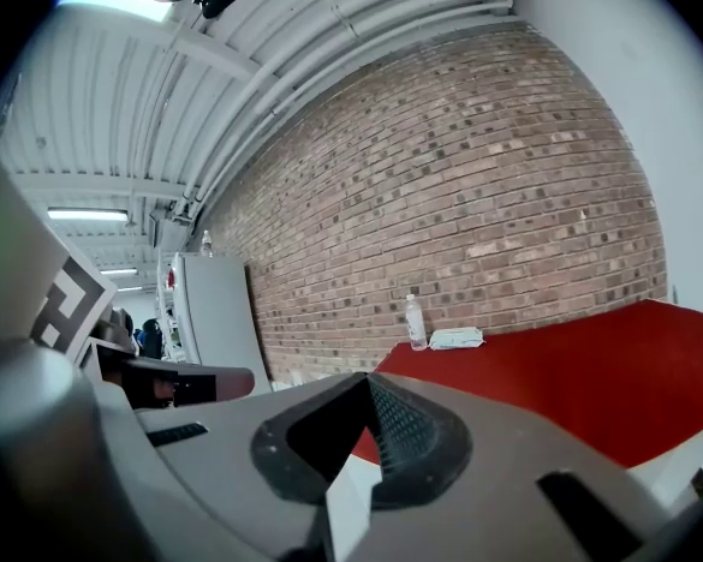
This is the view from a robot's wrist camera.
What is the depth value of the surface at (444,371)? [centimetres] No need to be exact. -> 45 centimeters
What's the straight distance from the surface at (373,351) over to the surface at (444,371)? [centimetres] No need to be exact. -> 51 centimeters
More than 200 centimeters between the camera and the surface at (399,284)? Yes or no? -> no
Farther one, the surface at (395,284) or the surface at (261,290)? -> the surface at (261,290)
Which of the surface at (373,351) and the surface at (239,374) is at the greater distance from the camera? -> the surface at (373,351)
